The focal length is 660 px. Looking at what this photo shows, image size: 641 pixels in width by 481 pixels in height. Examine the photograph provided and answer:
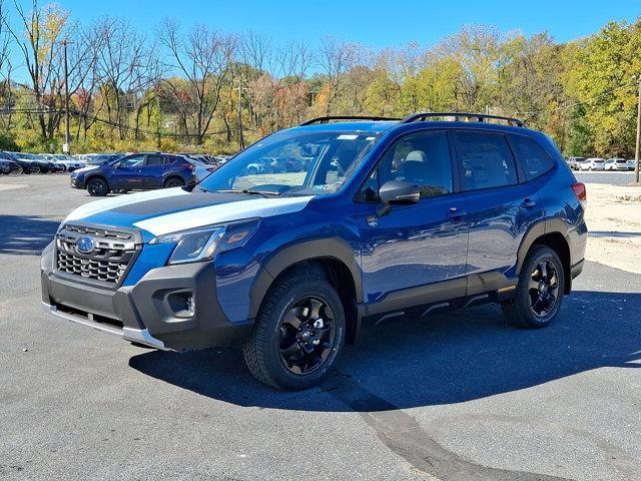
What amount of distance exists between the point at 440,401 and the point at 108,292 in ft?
7.31

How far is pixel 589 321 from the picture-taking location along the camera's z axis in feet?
21.5

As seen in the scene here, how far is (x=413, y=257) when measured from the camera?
488 cm

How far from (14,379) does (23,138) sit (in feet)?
239

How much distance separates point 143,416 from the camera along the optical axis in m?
3.93

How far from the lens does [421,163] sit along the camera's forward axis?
516 centimetres

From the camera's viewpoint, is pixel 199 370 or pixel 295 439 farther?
pixel 199 370

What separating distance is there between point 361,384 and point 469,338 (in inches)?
64.6

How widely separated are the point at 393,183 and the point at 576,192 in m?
2.70

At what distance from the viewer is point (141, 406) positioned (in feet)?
13.4

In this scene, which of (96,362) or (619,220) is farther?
(619,220)

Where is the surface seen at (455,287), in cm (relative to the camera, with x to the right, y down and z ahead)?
(108, 37, 526)

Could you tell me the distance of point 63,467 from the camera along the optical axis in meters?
3.27

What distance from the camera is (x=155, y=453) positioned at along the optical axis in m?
3.44

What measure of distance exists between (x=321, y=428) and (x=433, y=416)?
72cm

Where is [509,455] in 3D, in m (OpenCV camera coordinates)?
(1.02, 1.16, 3.53)

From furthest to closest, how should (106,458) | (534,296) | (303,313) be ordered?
(534,296)
(303,313)
(106,458)

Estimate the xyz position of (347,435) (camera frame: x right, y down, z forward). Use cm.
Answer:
(15, 111, 374)

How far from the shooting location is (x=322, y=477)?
3232 mm

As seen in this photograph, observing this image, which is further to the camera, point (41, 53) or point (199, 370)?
point (41, 53)

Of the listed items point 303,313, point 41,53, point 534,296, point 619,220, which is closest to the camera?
point 303,313

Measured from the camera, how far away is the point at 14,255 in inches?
392

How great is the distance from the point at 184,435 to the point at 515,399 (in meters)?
2.17
